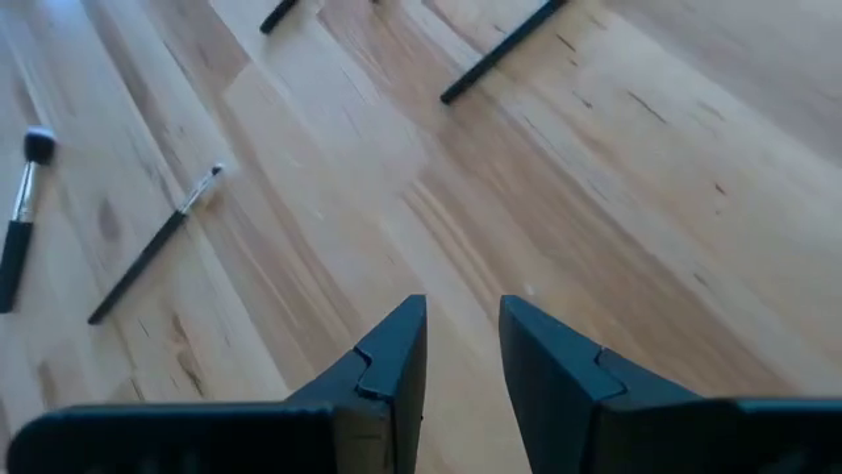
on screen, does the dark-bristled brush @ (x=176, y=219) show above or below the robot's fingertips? Above
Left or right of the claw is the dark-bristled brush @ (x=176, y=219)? left
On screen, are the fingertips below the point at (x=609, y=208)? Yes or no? Yes
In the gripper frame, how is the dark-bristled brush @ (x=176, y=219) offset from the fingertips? Left by 16.4 centimetres; down by 2.4 centimetres; forward by 14.9 centimetres
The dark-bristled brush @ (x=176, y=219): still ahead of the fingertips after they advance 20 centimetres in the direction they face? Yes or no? No
